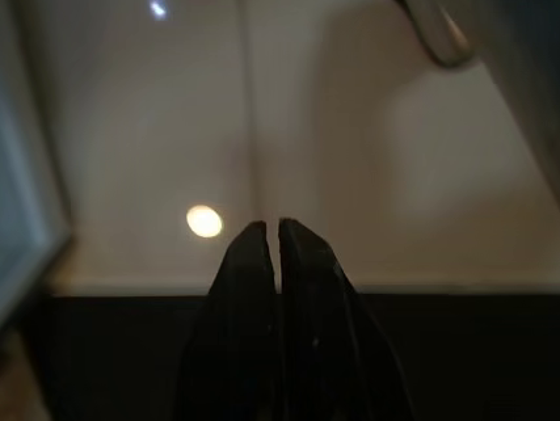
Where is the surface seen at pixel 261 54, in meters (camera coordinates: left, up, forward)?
(0.020, 0.168, 0.561)

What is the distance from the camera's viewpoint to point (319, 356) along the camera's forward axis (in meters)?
0.069

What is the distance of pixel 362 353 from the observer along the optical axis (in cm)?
7.1

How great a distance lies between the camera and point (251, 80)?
1.878 ft

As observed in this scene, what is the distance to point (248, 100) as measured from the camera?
581 millimetres

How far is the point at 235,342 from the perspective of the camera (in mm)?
71

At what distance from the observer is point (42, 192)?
1.903 feet

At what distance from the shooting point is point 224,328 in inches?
2.88

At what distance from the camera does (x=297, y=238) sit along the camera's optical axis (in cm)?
8.9

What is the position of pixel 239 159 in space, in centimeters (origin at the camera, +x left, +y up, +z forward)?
(4.8, 5.9, 60.5)

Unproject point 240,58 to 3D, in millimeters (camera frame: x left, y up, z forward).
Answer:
(43, 165, 564)

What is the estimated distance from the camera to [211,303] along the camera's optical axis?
7.8 cm
